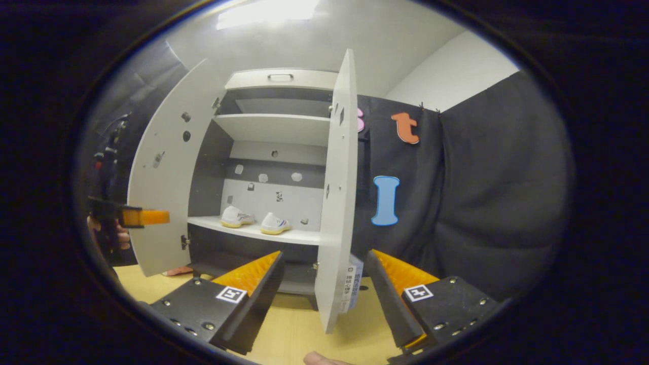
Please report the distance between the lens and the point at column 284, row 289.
388 mm.
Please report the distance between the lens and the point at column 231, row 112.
607 mm.
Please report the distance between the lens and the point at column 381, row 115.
953 mm.
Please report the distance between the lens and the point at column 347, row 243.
208 mm.
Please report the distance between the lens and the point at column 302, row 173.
765 mm.
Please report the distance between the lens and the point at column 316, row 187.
761 mm.
